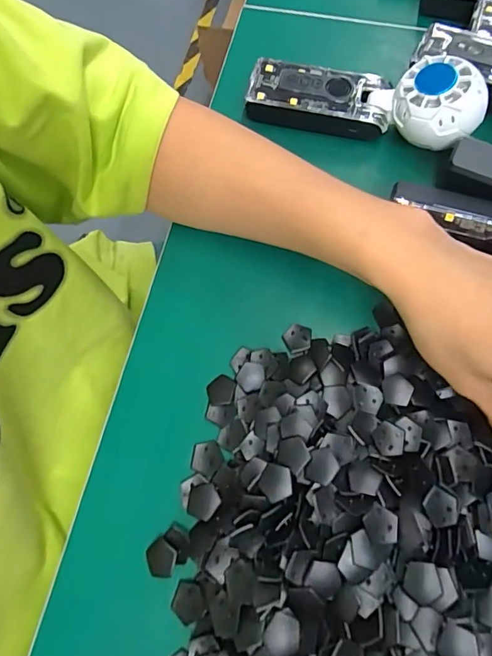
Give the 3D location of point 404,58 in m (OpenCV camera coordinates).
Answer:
(0.137, -0.233, 0.367)

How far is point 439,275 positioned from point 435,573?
0.498 ft

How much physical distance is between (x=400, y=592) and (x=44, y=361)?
0.922 feet

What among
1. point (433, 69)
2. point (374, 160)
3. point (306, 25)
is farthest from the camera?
point (306, 25)

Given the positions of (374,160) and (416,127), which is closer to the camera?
(416,127)

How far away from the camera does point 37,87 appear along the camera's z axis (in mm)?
236

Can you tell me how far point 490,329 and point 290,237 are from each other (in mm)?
121

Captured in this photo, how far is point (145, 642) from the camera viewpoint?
1.200ft

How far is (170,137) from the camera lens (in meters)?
0.282

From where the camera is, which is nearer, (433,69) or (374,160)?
(433,69)

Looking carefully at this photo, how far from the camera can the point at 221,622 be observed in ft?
0.919

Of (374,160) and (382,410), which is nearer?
(382,410)

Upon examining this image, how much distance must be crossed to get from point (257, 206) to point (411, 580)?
0.216m

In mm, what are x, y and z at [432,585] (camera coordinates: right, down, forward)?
(95, 126, 264)

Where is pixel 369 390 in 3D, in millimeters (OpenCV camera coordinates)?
(75, 35, 295)

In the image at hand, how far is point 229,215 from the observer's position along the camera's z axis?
0.299 meters

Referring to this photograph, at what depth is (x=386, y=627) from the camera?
0.266 m

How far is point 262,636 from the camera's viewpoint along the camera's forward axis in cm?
26.9

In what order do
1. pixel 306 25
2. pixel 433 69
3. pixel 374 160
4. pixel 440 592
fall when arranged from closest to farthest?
pixel 440 592
pixel 433 69
pixel 374 160
pixel 306 25

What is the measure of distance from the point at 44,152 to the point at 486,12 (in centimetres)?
34.9

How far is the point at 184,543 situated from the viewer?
294 mm

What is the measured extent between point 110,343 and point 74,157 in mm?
193

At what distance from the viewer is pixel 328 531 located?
270 mm
